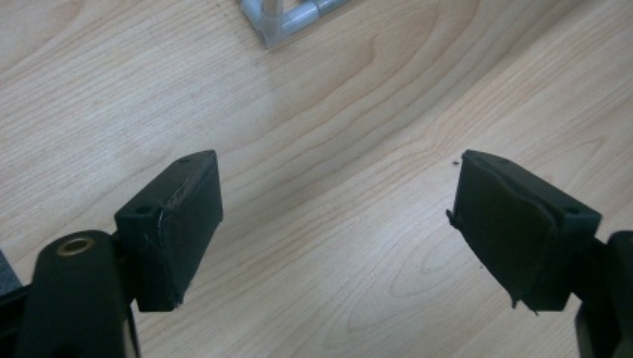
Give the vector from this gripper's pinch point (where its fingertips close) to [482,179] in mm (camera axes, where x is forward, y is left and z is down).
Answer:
(-15, -43, 5)

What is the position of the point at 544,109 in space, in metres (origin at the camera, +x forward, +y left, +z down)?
(0.207, -0.146, -0.045)

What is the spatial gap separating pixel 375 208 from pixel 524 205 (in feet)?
0.349

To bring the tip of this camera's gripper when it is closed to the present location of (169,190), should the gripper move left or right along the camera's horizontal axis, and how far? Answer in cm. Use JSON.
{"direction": "left", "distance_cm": 4.1}

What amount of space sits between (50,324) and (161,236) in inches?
0.94

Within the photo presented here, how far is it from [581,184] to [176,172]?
23.6cm

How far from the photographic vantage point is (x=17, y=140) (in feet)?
0.520

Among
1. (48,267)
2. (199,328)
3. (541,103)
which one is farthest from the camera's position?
(541,103)

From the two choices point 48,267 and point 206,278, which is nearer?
point 48,267

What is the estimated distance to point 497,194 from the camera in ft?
0.282

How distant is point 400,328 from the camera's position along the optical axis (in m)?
0.174

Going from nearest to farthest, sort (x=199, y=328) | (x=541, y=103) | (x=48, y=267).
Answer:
(x=48, y=267) < (x=199, y=328) < (x=541, y=103)

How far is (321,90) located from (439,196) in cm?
9.2

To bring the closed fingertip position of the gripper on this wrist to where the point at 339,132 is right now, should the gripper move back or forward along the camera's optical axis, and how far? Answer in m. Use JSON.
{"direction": "forward", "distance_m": 0.076}

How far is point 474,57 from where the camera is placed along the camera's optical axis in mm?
204

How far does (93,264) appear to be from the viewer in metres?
0.064

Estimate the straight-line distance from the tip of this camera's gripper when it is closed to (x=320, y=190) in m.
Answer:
0.071

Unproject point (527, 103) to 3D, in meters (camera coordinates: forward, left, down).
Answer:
(0.205, -0.135, -0.048)

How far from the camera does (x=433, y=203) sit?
187 millimetres

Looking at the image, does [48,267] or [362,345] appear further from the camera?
[362,345]

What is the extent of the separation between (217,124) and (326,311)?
115mm

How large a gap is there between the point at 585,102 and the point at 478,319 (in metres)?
0.160

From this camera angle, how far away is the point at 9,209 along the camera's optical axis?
0.154 metres

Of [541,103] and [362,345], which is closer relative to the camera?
[362,345]

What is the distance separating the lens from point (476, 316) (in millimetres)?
181

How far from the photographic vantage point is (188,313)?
15.9 centimetres

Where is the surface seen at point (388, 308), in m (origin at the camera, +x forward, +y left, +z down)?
(0.175, -0.039, 0.070)
